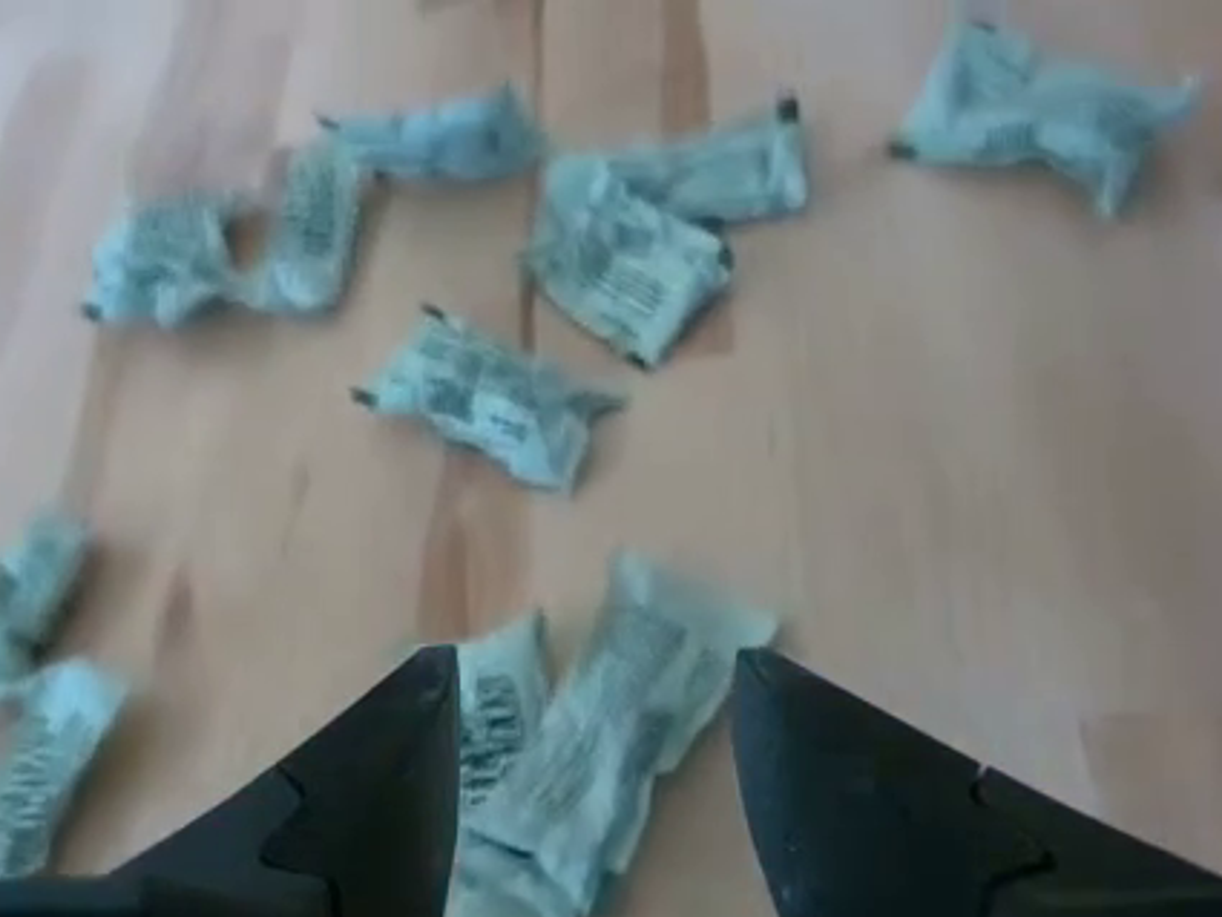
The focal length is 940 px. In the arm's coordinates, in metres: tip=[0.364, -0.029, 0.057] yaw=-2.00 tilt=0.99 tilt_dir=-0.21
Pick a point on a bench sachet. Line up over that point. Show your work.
Bench sachet: at (599, 722)
Going straight down, the gripper lands at: (676, 816)
Error right in the image ≈ -0.010 m
Error up in the image ≈ 0.013 m
Image right, in the arm's axes = (cos(yaw), sin(yaw)) = (cos(-2.00), sin(-2.00)) = (-0.416, -0.909)
Image up, in the arm's axes = (-sin(yaw), cos(yaw)) = (0.909, -0.416)
Move = error right × image right + error up × image up = -0.010 × (-0.416, -0.909) + 0.013 × (0.909, -0.416) = (0.016, 0.004) m
Goal = tip + move = (0.364, -0.029) + (0.016, 0.004) = (0.380, -0.025) m
Distance to move = √(0.016² + 0.004²) = 0.016 m
Already lined up (within 0.02 m)? 0.016 < 0.02, so yes
